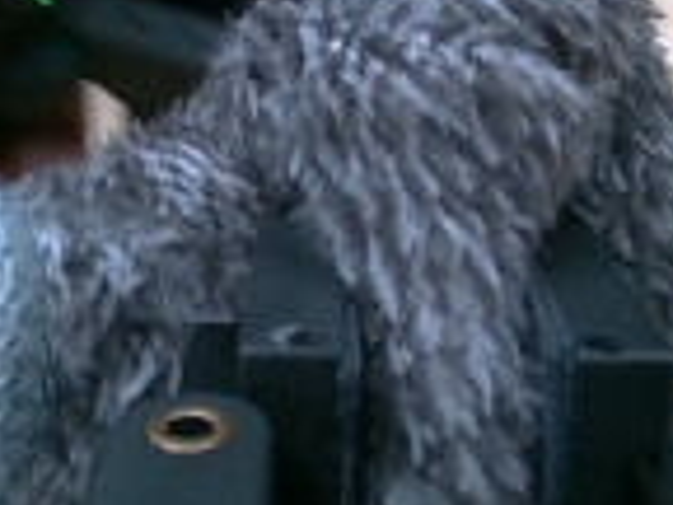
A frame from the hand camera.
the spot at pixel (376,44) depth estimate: 87 mm
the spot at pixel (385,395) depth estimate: 80 mm
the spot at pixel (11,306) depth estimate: 89 mm
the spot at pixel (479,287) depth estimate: 82 mm
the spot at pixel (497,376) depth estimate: 79 mm
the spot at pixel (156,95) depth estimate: 179 mm
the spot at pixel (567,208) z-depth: 93 mm
